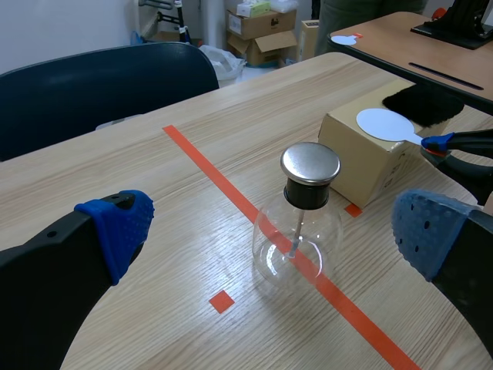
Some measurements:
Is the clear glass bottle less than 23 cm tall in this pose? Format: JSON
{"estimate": true}
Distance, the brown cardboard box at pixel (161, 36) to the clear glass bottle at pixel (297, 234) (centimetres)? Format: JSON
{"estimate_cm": 218.9}
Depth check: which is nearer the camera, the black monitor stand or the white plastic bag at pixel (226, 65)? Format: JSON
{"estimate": "black monitor stand"}
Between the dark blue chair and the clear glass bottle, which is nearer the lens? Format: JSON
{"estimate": "clear glass bottle"}
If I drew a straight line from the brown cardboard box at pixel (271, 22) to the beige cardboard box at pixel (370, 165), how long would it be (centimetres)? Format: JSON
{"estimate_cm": 206.6}
